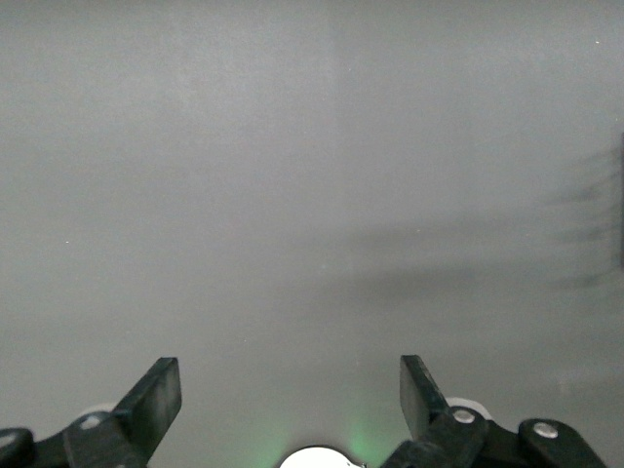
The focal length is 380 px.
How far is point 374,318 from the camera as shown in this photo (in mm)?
623

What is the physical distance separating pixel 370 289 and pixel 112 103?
0.47 meters

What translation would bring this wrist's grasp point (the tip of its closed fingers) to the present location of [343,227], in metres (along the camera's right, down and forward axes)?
(0.054, -0.078, 0.419)

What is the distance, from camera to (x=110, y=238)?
0.58m

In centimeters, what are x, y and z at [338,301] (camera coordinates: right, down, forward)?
(3.9, 10.3, 61.4)

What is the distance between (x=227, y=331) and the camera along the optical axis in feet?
2.05

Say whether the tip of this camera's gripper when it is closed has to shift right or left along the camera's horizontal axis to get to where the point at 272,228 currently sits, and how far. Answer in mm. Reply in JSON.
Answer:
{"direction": "left", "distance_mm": 55}

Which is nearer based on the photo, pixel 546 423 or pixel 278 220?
pixel 546 423

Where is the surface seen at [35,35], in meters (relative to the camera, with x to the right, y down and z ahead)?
(-0.378, -0.274, 0.508)

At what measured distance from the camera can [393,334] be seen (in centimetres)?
63.1

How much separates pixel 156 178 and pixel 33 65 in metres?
0.22

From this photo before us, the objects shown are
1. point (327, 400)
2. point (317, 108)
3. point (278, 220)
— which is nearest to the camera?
point (317, 108)

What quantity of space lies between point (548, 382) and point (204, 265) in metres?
0.62

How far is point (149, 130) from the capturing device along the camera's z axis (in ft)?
1.78

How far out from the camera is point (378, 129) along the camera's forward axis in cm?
54.7

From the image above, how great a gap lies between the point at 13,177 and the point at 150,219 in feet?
0.68

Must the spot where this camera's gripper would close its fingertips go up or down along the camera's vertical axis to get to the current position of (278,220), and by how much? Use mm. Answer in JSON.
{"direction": "up", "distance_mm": 89}

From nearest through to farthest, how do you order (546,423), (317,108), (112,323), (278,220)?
(546,423), (317,108), (278,220), (112,323)

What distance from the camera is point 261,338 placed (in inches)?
24.76

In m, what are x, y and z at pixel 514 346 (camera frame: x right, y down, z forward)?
(0.340, 0.185, 0.641)

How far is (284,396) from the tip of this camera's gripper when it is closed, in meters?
0.54

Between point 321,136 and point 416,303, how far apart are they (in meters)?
0.31

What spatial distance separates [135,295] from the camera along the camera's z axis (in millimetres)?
606

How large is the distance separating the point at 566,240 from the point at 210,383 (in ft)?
2.08

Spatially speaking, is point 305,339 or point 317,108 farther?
point 305,339

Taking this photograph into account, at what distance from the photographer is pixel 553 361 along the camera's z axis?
64.9 centimetres

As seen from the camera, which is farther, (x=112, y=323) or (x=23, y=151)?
(x=112, y=323)
